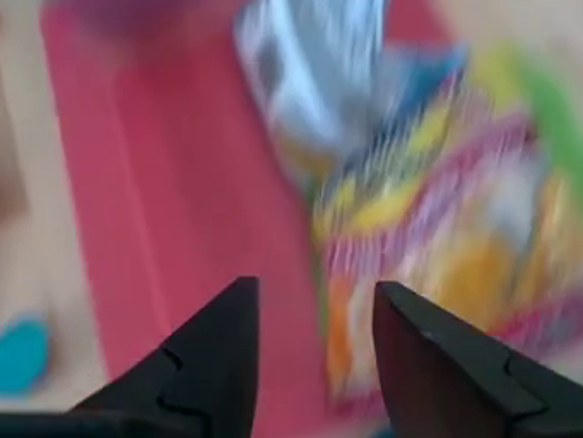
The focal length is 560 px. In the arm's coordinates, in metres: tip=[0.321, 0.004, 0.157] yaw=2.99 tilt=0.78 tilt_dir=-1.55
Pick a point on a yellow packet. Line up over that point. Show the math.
Yellow packet: pixel (447, 214)
Going straight down, the gripper lands at: (347, 380)
Offset right in the picture ~ 0.040 m
Offset up in the picture ~ 0.051 m
Picture right, in the arm's axes = (cos(yaw), sin(yaw)) = (cos(2.99), sin(2.99)) = (-0.989, 0.151)
Picture up, in the arm's axes = (-sin(yaw), cos(yaw)) = (-0.151, -0.989)
Move = offset right * picture right + offset up * picture up = 0.040 * (-0.989, 0.151) + 0.051 * (-0.151, -0.989) = (-0.047, -0.044) m
New position = tip + move = (0.321, 0.004) + (-0.047, -0.044) = (0.274, -0.040) m
Length of the move = sqrt((-0.047)**2 + (-0.044)**2) = 0.064 m
Lined up to begin with (within 0.02 m)? 0.064 >= 0.02, so no
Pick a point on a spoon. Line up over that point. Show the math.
Spoon: pixel (5, 373)
Going straight down, the gripper lands at: (347, 380)
Offset right in the picture ~ -0.175 m
Offset up in the picture ~ 0.009 m
Picture right, in the arm's axes = (cos(yaw), sin(yaw)) = (cos(2.99), sin(2.99)) = (-0.989, 0.151)
Picture up, in the arm's axes = (-sin(yaw), cos(yaw)) = (-0.151, -0.989)
Move = offset right * picture right + offset up * picture up = -0.175 * (-0.989, 0.151) + 0.009 * (-0.151, -0.989) = (0.172, -0.035) m
New position = tip + move = (0.321, 0.004) + (0.172, -0.035) = (0.493, -0.031) m
Length of the move = sqrt(0.172**2 + (-0.035)**2) = 0.176 m
Lined up to begin with (within 0.02 m)? 0.176 >= 0.02, so no
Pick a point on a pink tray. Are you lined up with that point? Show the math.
Pink tray: pixel (188, 204)
Going straight down, the gripper lands at: (347, 380)
Offset right in the picture ~ -0.084 m
Offset up in the picture ~ 0.099 m
Picture right, in the arm's axes = (cos(yaw), sin(yaw)) = (cos(2.99), sin(2.99)) = (-0.989, 0.151)
Picture up, in the arm's axes = (-sin(yaw), cos(yaw)) = (-0.151, -0.989)
Move = offset right * picture right + offset up * picture up = -0.084 * (-0.989, 0.151) + 0.099 * (-0.151, -0.989) = (0.068, -0.111) m
New position = tip + move = (0.321, 0.004) + (0.068, -0.111) = (0.389, -0.107) m
Length of the move = sqrt(0.068**2 + (-0.111)**2) = 0.130 m
Lined up (within 0.02 m)? 0.130 >= 0.02, so no
